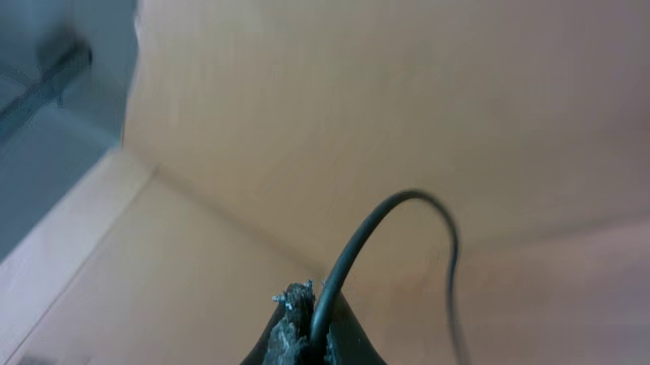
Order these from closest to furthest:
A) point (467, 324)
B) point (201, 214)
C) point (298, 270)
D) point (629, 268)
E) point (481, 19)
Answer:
point (481, 19) < point (629, 268) < point (467, 324) < point (201, 214) < point (298, 270)

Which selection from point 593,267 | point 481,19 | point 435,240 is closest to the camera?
point 481,19

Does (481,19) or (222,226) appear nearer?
(481,19)

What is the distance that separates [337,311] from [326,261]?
100.5 cm

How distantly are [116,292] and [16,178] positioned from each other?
2.691 metres

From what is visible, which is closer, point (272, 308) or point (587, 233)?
point (587, 233)

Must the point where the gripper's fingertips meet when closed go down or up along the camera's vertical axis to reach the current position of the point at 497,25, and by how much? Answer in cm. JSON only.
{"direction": "up", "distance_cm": 19.6}

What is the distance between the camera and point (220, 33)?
0.466 meters

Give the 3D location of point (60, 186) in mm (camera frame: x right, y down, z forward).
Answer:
(-2259, 46, 2814)

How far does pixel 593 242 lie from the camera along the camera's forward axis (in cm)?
51.6

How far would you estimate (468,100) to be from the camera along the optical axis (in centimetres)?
42.1

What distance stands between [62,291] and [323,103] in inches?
31.77

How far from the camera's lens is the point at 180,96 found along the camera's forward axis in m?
0.619

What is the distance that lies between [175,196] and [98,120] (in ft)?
9.163

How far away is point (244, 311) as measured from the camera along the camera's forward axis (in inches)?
39.74

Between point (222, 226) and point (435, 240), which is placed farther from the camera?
point (222, 226)

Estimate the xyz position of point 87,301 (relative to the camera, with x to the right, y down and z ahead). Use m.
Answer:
(-0.590, 0.305, 0.821)

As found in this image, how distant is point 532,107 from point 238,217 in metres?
0.832

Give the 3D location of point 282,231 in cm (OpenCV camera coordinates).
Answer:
(-11.7, 15.2, 98.3)

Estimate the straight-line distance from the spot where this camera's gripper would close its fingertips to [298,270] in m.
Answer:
1.085

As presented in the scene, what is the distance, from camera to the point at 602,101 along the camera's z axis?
0.366 metres

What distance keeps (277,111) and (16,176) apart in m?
3.228

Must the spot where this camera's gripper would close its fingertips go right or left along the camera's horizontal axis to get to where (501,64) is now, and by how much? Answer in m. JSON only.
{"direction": "right", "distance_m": 0.203}

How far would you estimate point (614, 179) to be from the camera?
0.442 m

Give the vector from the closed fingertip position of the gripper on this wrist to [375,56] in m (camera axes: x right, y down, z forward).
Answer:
(0.067, -0.192, 0.319)

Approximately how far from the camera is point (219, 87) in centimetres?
56.0

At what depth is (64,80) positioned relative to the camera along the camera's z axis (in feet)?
9.481
